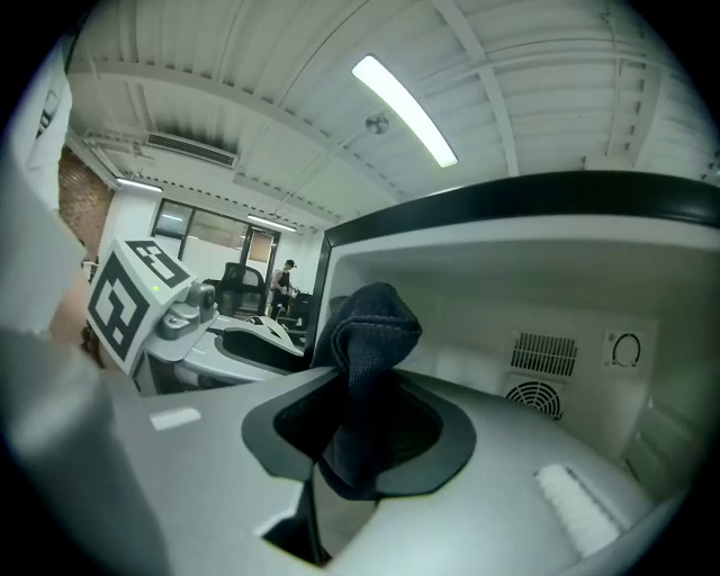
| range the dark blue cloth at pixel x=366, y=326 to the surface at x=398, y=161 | 250 cm |
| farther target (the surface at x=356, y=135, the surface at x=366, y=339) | the surface at x=356, y=135 |
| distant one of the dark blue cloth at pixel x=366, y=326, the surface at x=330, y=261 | the surface at x=330, y=261 |
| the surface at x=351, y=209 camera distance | 342 cm |
